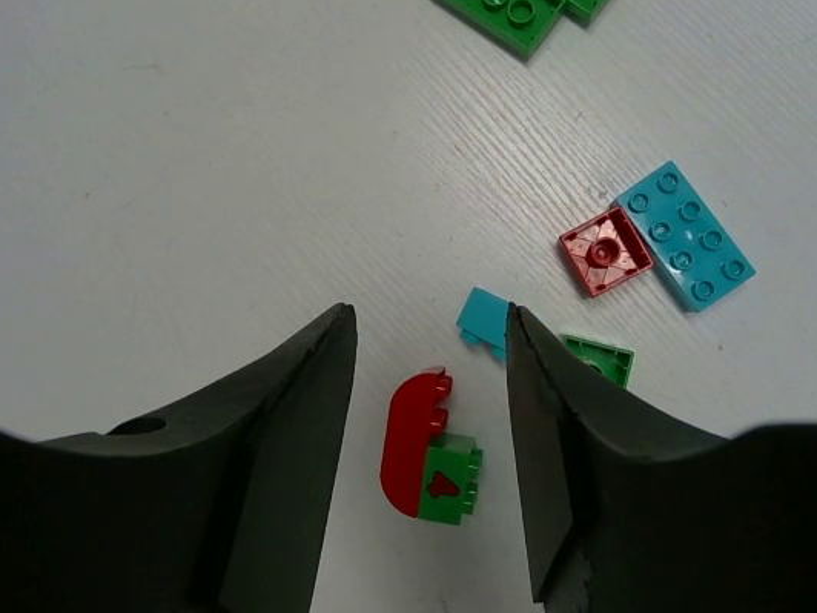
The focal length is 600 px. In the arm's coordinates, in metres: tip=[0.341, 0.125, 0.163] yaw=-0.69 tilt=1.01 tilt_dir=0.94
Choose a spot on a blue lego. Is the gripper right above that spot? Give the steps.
Blue lego: at (702, 263)
Where the gripper would land: (466, 324)
Offset right in the image ≈ 0.105 m
Offset up in the image ≈ 0.027 m
Image right, in the arm's axes = (cos(yaw), sin(yaw)) = (cos(-0.69), sin(-0.69)) = (0.771, -0.637)
Image up, in the arm's axes = (-sin(yaw), cos(yaw)) = (0.637, 0.771)
Move = offset right × image right + offset up × image up = 0.105 × (0.771, -0.637) + 0.027 × (0.637, 0.771) = (0.098, -0.046) m
Target = tip + move = (0.341, 0.125) + (0.098, -0.046) = (0.439, 0.079) m
Distance to move = √(0.098² + (-0.046)²) = 0.108 m
Lined up (within 0.02 m)? 0.108 ≥ 0.02, so no
